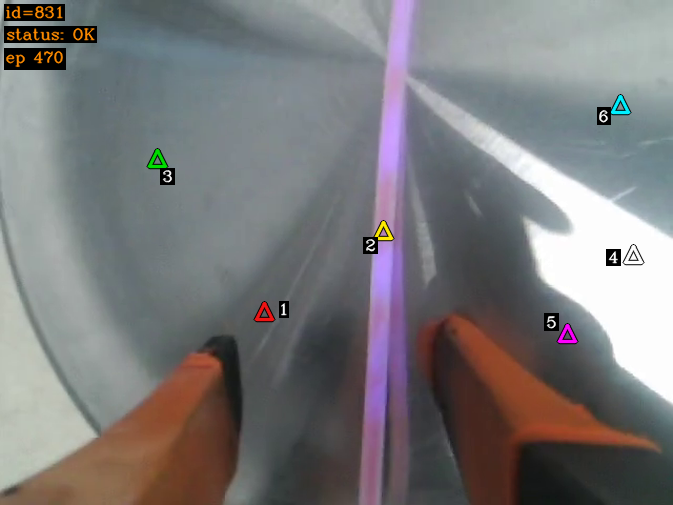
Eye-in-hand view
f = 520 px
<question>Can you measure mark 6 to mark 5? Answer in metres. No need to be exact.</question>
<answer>about 0.06 m</answer>
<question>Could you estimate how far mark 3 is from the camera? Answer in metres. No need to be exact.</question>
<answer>about 0.17 m</answer>
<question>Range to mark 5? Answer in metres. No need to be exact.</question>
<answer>about 0.12 m</answer>
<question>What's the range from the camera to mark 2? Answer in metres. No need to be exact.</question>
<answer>about 0.14 m</answer>
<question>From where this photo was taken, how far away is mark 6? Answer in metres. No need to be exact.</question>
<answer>about 0.12 m</answer>
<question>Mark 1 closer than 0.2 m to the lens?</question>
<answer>yes</answer>
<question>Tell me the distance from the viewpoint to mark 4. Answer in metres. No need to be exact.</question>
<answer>about 0.12 m</answer>
